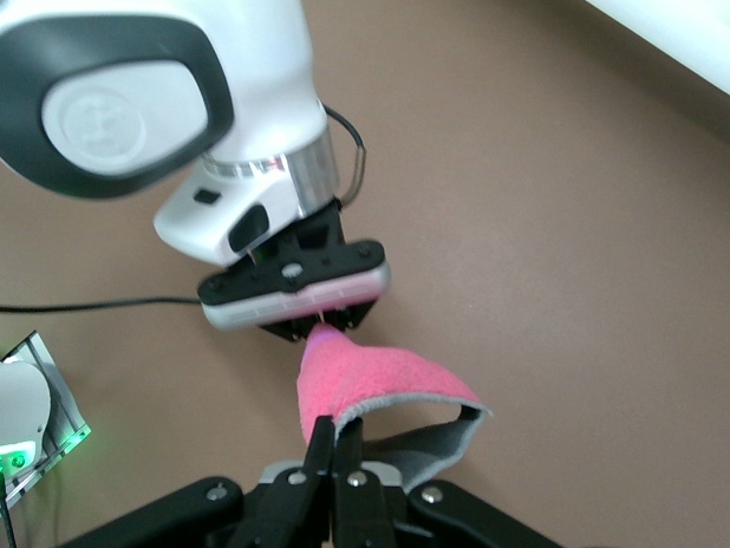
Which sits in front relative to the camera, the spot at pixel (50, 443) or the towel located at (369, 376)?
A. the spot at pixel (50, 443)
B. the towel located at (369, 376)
B

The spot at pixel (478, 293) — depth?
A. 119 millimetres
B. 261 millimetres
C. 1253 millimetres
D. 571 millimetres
D

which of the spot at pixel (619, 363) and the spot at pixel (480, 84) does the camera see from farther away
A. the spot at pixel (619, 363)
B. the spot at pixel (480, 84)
B

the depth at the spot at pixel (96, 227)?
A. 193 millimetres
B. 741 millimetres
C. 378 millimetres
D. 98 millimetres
B

